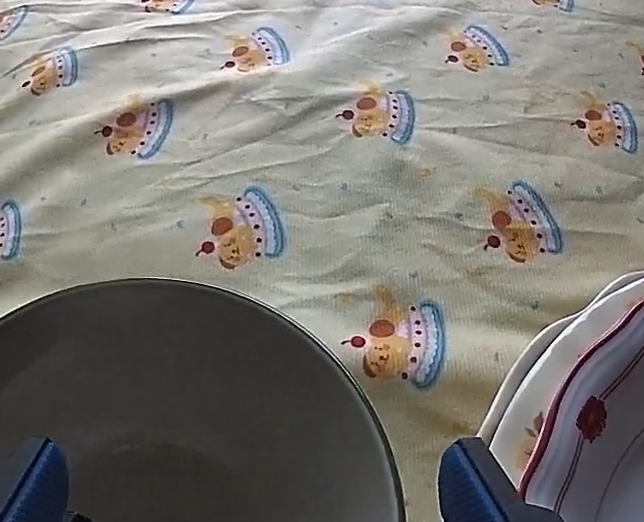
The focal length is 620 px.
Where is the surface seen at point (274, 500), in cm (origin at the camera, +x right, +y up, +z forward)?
(-1.1, -5.9, 14.5)

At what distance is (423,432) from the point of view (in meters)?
0.206

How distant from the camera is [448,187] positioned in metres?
0.264

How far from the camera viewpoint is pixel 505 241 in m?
0.249

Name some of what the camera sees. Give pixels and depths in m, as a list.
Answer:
- large green-rimmed bowl (148, 503): 0.156 m

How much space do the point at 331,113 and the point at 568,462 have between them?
0.630 ft

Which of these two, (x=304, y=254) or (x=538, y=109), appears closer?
(x=304, y=254)

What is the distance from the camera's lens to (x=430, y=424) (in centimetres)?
20.7

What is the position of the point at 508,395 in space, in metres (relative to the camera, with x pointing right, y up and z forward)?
(0.057, -0.040, 0.178)

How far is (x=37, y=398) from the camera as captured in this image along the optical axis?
0.149 meters

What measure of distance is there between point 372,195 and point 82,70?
181 mm

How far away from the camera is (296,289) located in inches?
9.38

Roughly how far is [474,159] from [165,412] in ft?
0.594

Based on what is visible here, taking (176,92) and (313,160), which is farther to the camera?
(176,92)

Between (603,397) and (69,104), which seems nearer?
(603,397)

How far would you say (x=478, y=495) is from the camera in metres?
0.098

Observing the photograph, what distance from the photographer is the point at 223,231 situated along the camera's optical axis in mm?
254

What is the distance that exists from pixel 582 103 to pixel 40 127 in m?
0.280
